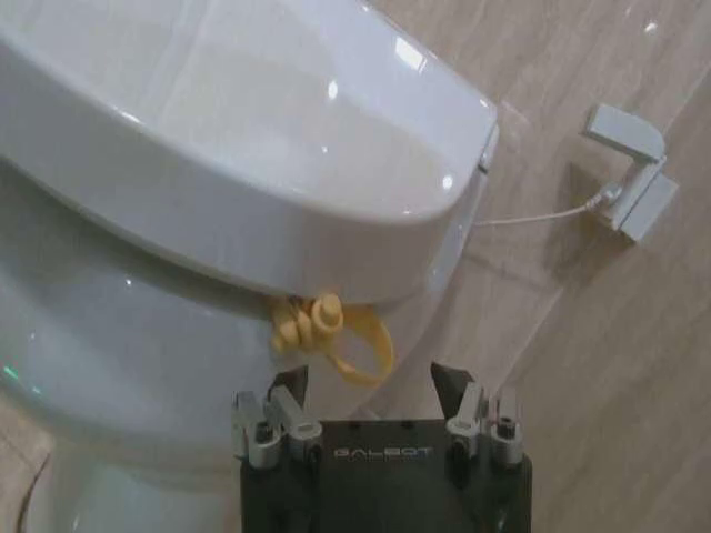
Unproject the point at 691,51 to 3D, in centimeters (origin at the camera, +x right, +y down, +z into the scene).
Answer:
(59.4, -29.5, 63.5)

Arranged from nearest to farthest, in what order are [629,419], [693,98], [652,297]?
1. [629,419]
2. [652,297]
3. [693,98]

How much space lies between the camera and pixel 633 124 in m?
0.59

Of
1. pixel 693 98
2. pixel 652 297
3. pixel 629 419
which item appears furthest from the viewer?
pixel 693 98

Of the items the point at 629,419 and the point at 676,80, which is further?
the point at 676,80

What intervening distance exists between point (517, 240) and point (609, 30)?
0.33 m

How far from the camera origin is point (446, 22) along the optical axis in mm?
718

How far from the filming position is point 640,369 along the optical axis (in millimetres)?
490

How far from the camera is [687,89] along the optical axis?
642 mm

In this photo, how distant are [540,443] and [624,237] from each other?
0.32 meters

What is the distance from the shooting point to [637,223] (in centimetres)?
60.8

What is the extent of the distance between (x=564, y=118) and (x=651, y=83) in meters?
0.15

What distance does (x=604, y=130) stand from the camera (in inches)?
23.63

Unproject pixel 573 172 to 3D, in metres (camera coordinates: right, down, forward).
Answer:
(0.420, -0.145, 0.695)

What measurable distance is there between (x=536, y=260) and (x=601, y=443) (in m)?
0.30

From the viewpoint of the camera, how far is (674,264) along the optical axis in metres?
0.53

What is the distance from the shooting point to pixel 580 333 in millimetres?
661

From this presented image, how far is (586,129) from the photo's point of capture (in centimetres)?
61.5

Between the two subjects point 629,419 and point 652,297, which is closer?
point 629,419

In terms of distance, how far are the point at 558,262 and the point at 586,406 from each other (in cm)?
23.2

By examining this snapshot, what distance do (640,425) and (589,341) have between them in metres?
0.20

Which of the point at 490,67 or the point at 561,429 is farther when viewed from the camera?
the point at 490,67

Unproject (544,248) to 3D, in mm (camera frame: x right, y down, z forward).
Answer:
(370, -35, 710)
